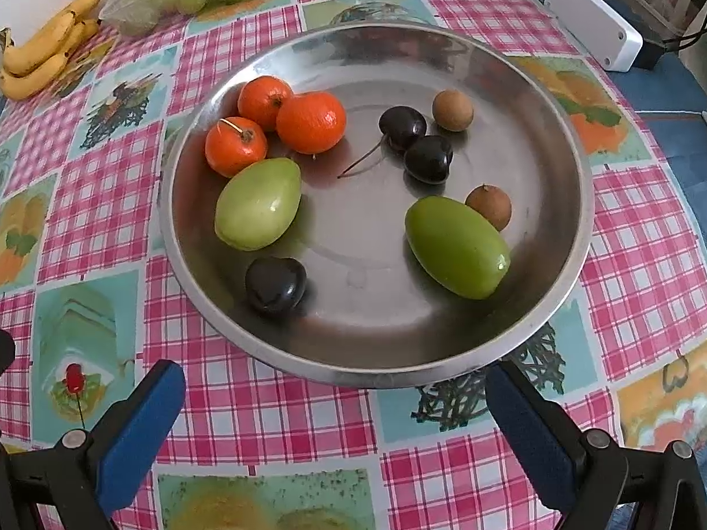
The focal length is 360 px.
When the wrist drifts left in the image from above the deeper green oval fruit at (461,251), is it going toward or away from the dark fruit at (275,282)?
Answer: toward
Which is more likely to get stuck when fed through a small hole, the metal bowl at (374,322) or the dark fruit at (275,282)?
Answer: the metal bowl
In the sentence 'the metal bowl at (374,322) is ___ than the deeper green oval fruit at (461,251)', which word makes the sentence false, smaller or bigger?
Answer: smaller
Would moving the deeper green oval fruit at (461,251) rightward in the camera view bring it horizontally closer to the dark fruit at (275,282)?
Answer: no
